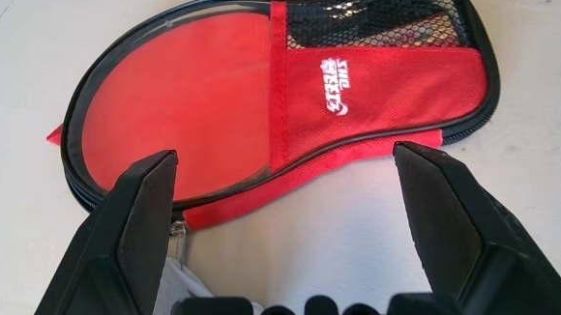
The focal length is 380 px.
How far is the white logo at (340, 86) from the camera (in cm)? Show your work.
Real size ≈ 1.3 cm
Endpoints: (325, 88), (349, 85)
Size in pixels = sqrt((349 - 325)^2 + (88 - 85)^2) = 24 px
Distance = focal length * real size / size in pixels = 380 * 1.3 / 24 = 20.6 cm
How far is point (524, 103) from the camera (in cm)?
20.3
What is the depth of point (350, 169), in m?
0.209
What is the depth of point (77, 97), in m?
0.264
